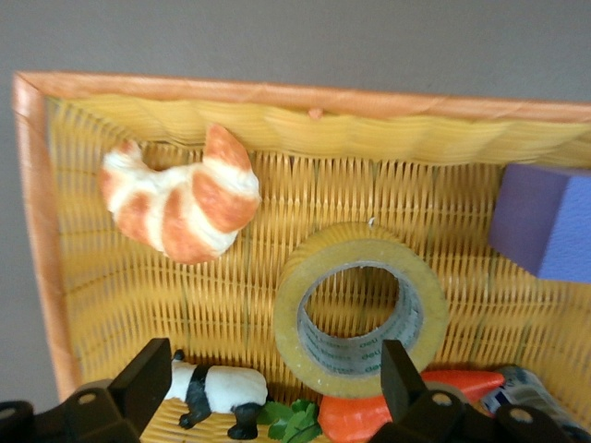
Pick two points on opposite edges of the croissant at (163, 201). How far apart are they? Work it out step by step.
Physical size: about 9.4 cm
Edge pixels: (110, 211), (257, 184)
Size in pixels = sqrt((257 - 110)^2 + (211 - 184)^2) = 149 px
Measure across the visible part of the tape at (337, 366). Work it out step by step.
Physical size: about 11.2 cm
Edge pixels: (294, 374), (414, 254)
Size in pixels = sqrt((414 - 294)^2 + (374 - 254)^2) = 170 px
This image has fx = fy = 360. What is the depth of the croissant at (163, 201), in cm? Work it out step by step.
Distance from the camera = focal length * physical size / size in pixels = 360 * 9.4 / 149 = 22.7 cm
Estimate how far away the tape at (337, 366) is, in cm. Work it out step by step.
Distance from the camera = focal length * physical size / size in pixels = 360 * 11.2 / 170 = 23.7 cm
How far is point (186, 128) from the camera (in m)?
0.23
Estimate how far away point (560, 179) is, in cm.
19.6
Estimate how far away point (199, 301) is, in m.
0.28
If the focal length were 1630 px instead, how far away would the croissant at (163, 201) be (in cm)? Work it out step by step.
Distance from the camera = focal length * physical size / size in pixels = 1630 * 9.4 / 149 = 102.8 cm
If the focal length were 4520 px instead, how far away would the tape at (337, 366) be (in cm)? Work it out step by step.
Distance from the camera = focal length * physical size / size in pixels = 4520 * 11.2 / 170 = 297.8 cm
